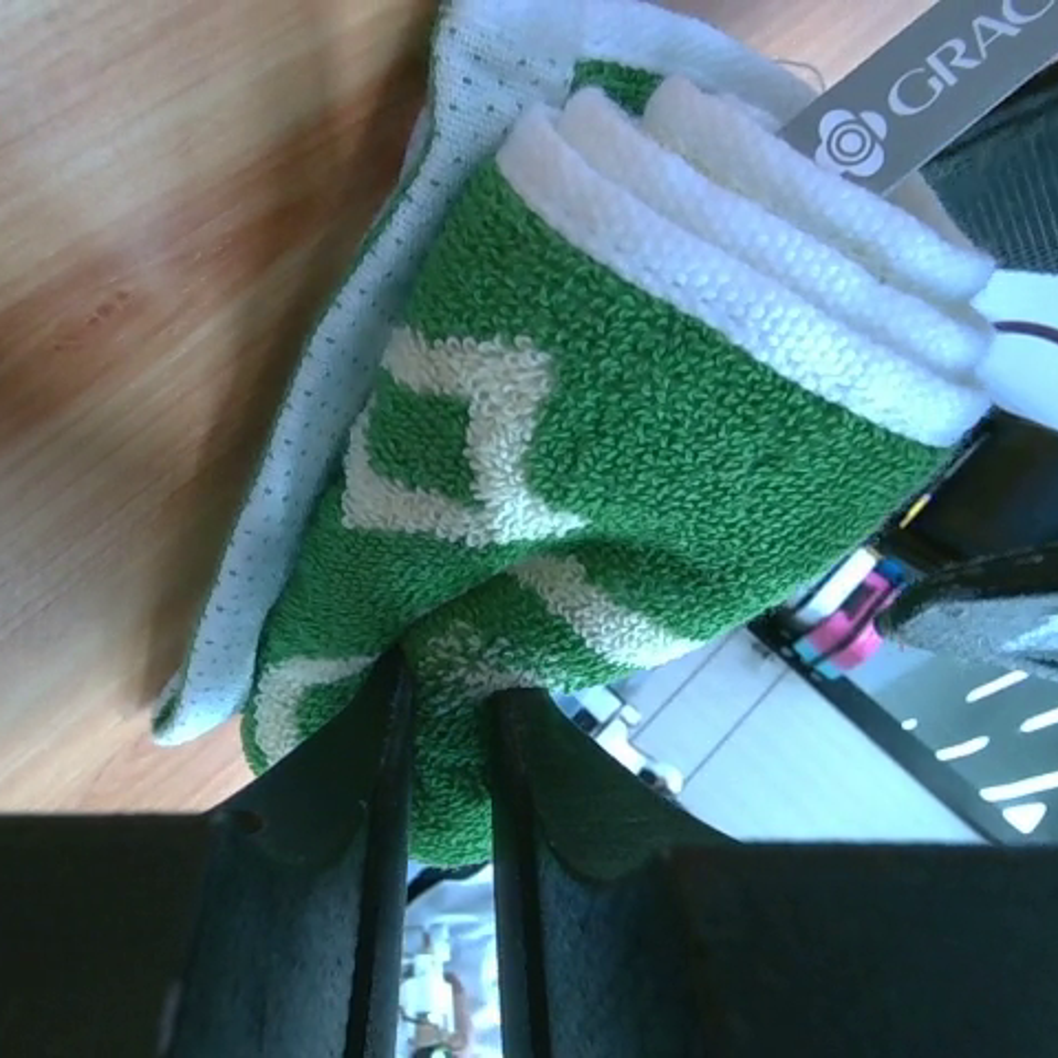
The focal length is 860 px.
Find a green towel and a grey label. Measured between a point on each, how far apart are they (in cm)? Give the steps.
Green towel: pixel (679, 358), depth ≈ 8.0 cm
Grey label: pixel (968, 54), depth ≈ 8.8 cm
Gap in the image plane ≈ 4.7 cm
Depth gap = 8.8 − 8.0 = 0.8 cm
Distance = √(gap in the image plane² + depth gap²) = √(4.7² + 0.8²) = 4.8 cm
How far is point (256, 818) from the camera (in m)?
0.073
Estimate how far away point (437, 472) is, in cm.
9.7
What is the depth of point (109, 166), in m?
0.068
